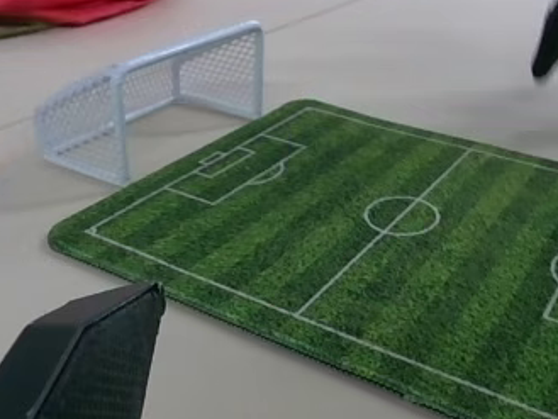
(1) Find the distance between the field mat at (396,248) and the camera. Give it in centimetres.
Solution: Approximately 26.5 centimetres.
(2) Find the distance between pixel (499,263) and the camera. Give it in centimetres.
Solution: Approximately 25.3 centimetres.
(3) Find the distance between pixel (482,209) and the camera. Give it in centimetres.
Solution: Approximately 29.1 centimetres.
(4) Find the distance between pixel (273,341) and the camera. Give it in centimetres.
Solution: Approximately 21.8 centimetres.
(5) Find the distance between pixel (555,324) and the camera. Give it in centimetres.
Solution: Approximately 21.9 centimetres.
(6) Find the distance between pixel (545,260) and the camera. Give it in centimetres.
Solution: Approximately 25.4 centimetres.
